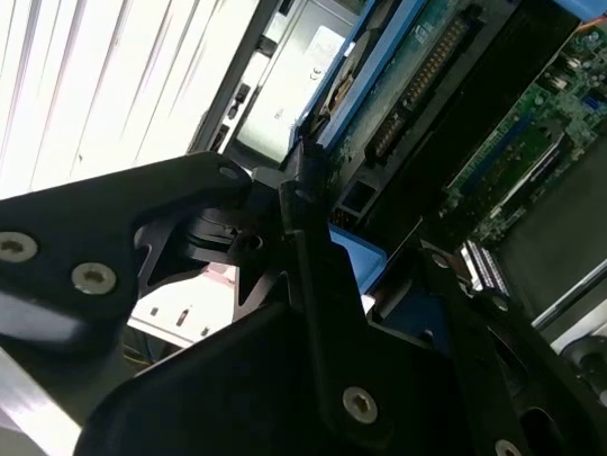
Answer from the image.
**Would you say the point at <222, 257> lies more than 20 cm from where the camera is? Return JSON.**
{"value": false}

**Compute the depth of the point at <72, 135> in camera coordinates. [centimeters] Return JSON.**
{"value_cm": 51.4}

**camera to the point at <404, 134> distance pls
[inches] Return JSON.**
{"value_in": 4.8}

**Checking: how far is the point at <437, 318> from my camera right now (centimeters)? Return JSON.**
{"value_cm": 10.2}

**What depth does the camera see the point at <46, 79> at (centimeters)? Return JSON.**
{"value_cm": 47.9}

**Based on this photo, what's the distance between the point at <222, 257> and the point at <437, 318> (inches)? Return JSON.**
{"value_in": 2.2}

